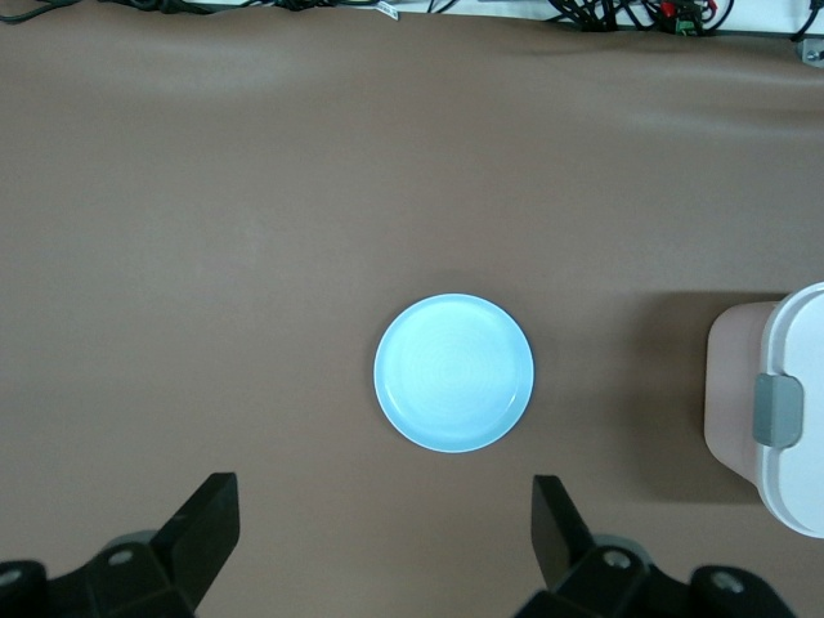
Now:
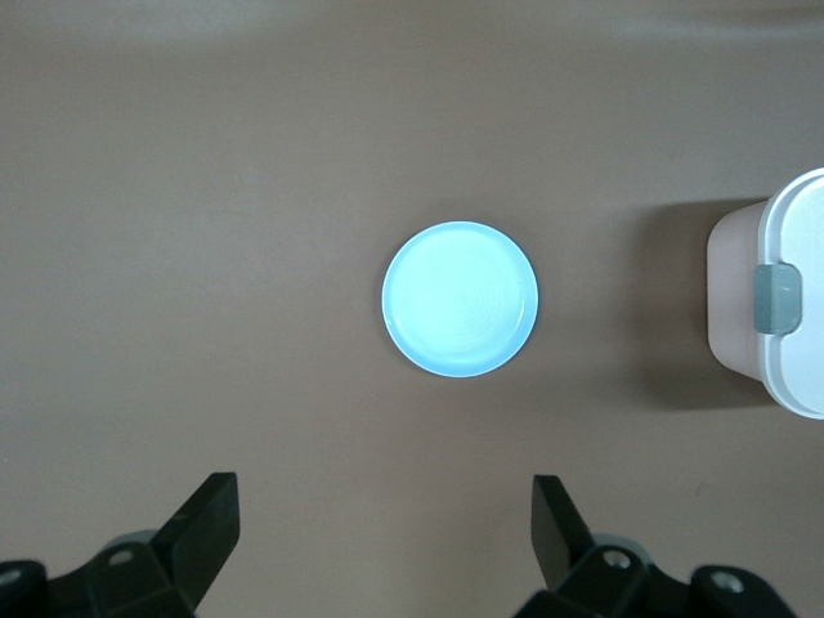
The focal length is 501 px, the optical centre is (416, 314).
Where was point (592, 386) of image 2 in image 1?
[583, 470]
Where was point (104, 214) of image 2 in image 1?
[100, 256]
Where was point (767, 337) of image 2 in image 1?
[766, 449]
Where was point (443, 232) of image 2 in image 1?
[442, 303]
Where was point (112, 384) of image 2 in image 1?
[89, 429]
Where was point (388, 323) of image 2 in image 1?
[378, 390]
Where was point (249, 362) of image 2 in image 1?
[232, 418]
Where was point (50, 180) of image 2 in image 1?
[49, 218]
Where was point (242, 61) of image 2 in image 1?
[254, 115]
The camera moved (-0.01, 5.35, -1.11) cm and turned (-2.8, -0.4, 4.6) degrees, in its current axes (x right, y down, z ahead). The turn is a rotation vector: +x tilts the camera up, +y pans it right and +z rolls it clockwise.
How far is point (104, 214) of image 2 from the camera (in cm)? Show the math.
In image 1: (100, 256)
Lens distortion: small
Without the rotation = (100, 256) rotated by (2.8, 0.4, -4.6) degrees = (98, 257)
Parallax in y = 257 − 214 = 43 px
Pixels from centre = 257 − 314 = -57 px
Depth = (focal length × move down − pixels from centre × move ahead) / parallax = (501 × 5.35 − (-57) × (-1.11)) / 43 = (2680.35 − 63.27) / 43 = 2617.08 / 43 = 60.9 cm
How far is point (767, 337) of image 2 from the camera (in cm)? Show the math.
In image 1: (766, 449)
Lens distortion: small
Without the rotation = (766, 449) rotated by (2.8, 0.4, -4.6) degrees = (776, 395)
Parallax in y = 395 − 337 = 58 px
Pixels from centre = 395 − 314 = 81 px
Depth = (focal length × move down − pixels from centre × move ahead) / parallax = (501 × 5.35 − 81 × (-1.11)) / 58 = (2680.35 − (-89.91)) / 58 = 2770.26 / 58 = 47.8 cm
